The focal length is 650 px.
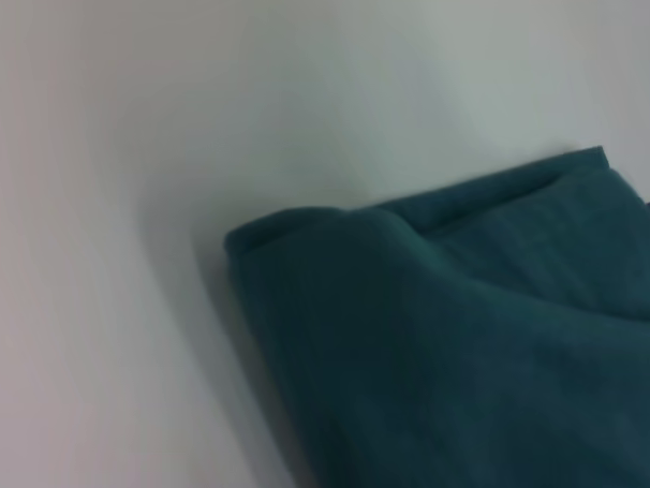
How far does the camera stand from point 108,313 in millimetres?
169

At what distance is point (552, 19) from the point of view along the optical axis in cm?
38.7

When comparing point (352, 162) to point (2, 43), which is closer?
point (2, 43)

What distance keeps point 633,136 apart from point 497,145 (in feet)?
0.459

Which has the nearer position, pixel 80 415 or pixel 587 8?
pixel 80 415

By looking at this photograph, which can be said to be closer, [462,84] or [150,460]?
[150,460]

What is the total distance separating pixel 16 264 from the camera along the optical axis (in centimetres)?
15.9

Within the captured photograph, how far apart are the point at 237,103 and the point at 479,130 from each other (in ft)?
0.424

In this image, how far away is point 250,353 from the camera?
0.190 metres

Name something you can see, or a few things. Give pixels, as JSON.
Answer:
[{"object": "blue shirt", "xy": [462, 345]}]

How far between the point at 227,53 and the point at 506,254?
0.404 ft

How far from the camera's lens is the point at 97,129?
18.5 cm

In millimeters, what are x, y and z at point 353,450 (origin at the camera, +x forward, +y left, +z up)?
(182, -8, -58)

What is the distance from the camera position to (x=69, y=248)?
168mm

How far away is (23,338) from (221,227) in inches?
2.57

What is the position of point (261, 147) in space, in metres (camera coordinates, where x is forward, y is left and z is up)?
(0.219, 0.021, 0.032)

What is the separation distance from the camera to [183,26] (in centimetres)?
21.7

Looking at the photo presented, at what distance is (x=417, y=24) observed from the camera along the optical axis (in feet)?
0.987
